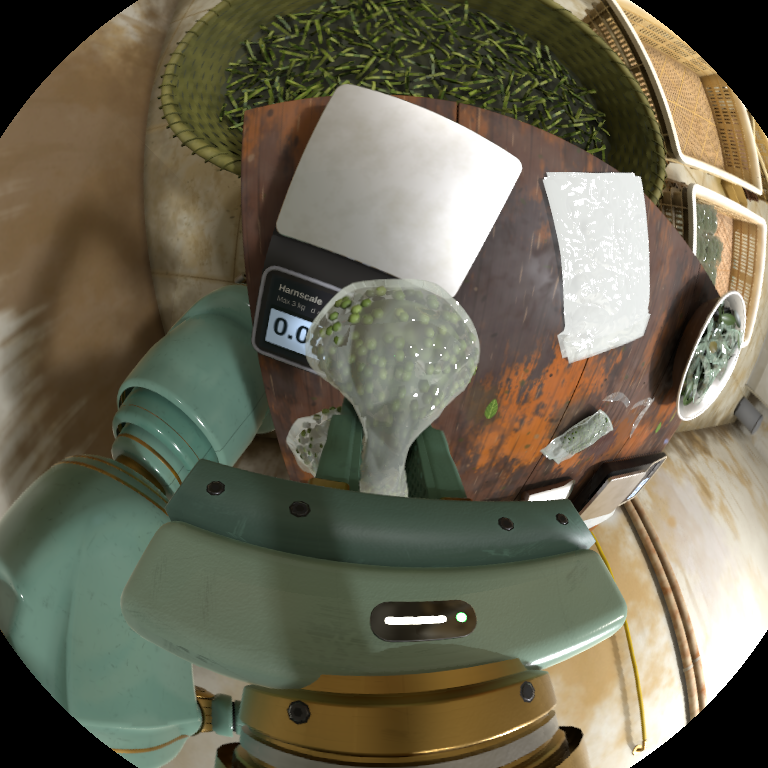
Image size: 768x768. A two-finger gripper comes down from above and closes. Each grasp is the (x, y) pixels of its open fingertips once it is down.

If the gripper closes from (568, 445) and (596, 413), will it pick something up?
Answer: No

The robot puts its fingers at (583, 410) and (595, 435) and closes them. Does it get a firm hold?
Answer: Yes

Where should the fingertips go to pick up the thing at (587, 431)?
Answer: [[571, 422], [609, 415]]

